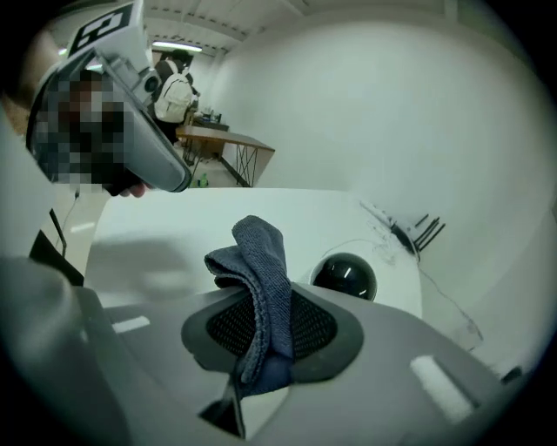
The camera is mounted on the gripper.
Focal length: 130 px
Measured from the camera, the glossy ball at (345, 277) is 10.5 cm away.
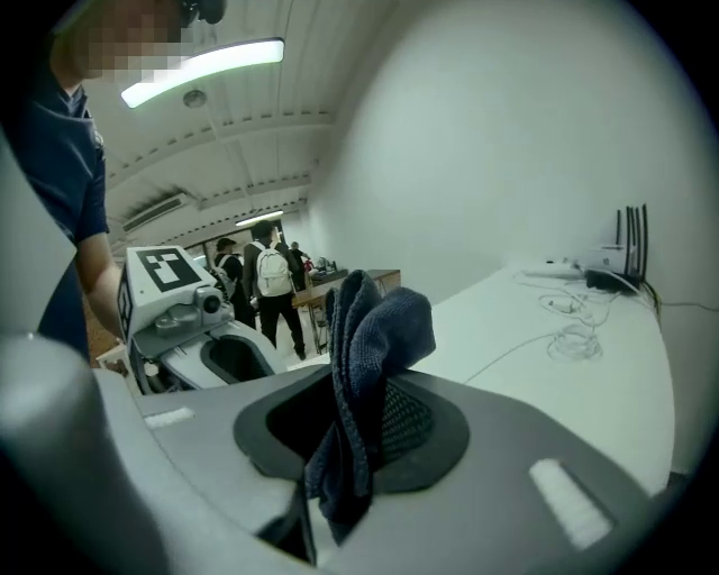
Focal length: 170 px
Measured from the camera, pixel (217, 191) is 258.6 cm away.
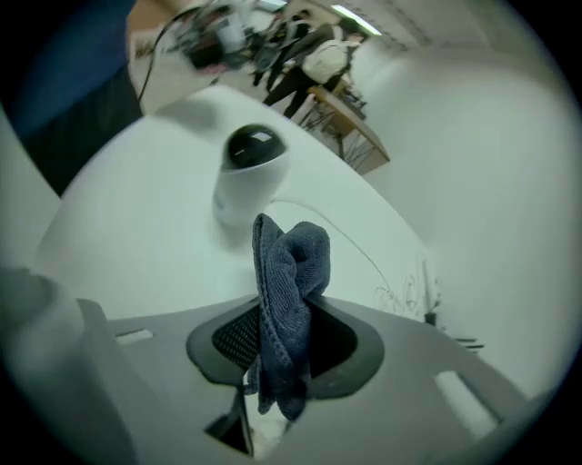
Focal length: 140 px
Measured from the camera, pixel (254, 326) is 8.4 cm away.
